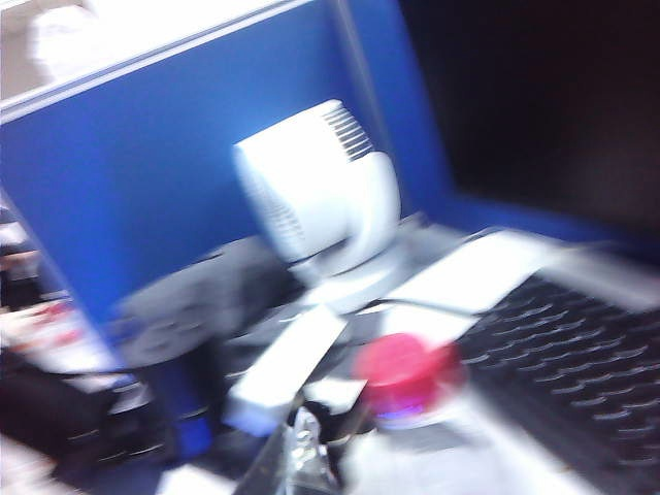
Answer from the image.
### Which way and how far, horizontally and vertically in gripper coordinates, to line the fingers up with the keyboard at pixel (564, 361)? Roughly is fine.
Right 190 millimetres / down 198 millimetres

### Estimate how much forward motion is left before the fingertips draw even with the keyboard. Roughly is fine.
About 220 millimetres

